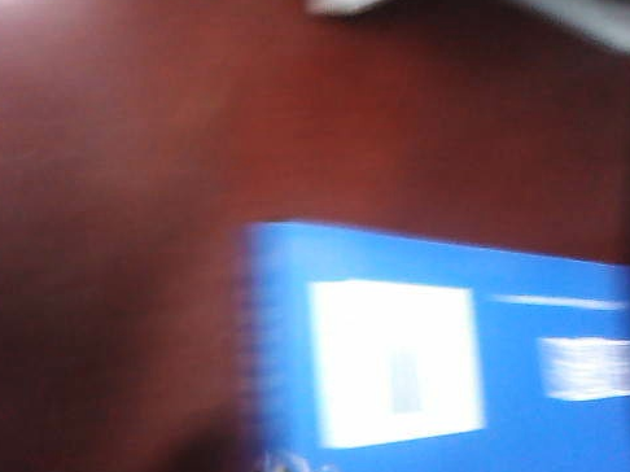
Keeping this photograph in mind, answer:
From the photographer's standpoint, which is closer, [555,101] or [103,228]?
[103,228]

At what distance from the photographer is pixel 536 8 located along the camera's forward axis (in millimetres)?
263

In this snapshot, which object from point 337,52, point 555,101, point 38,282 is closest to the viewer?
point 38,282

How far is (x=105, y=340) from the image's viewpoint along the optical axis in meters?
0.127

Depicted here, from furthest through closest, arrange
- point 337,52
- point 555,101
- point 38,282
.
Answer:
point 555,101 → point 337,52 → point 38,282

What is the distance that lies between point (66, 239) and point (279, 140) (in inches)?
2.59

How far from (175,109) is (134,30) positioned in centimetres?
2.1

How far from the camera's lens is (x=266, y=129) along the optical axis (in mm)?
166

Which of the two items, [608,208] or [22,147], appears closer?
[22,147]

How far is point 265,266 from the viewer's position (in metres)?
0.152

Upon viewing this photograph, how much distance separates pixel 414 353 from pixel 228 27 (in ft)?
0.340

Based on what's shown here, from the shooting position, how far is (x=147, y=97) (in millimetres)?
145

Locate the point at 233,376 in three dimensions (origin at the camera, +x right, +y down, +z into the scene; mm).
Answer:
(-20, 35, 145)

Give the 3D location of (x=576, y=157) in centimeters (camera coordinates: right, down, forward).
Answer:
(12.1, -3.6, 27.3)

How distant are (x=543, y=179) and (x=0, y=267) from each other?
0.698 feet

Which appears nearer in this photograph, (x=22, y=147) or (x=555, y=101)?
(x=22, y=147)

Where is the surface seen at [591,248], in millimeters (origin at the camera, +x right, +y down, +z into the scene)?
(127, 6, 268)

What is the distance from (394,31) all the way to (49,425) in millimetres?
163

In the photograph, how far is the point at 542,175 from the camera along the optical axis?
0.830 feet

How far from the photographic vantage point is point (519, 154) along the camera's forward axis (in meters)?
0.244

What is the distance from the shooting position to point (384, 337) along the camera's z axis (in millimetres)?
156

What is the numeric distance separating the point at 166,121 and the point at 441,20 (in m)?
0.126

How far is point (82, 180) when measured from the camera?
131mm
